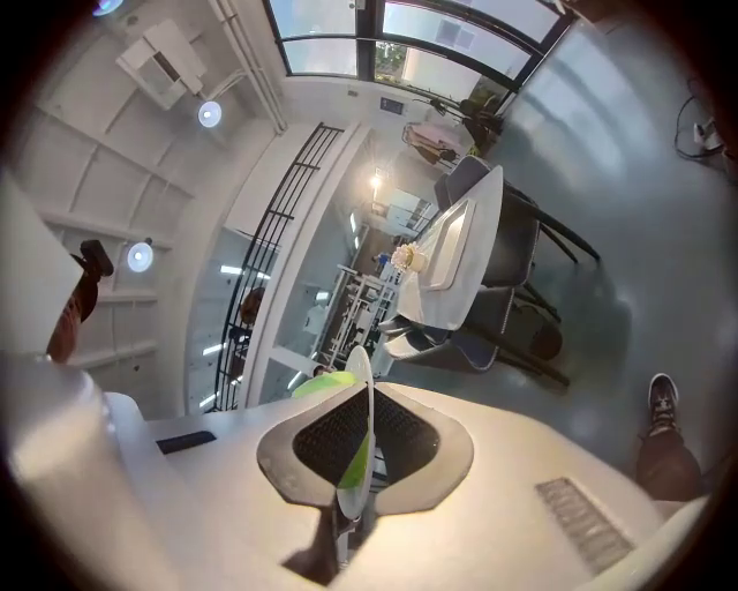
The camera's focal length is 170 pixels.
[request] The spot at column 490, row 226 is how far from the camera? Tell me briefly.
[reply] Around 0.43 m.
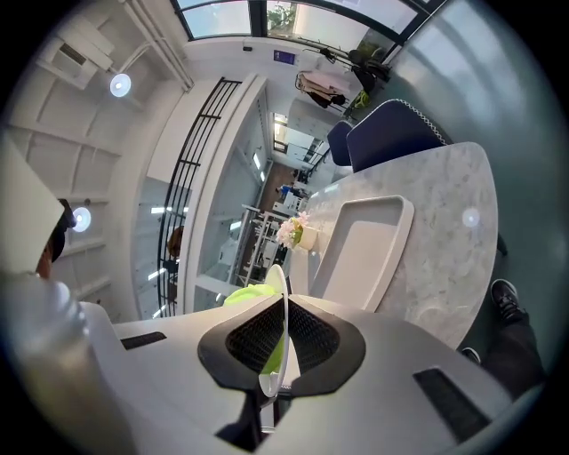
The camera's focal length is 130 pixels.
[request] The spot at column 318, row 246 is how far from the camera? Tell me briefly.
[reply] Around 0.63 m.
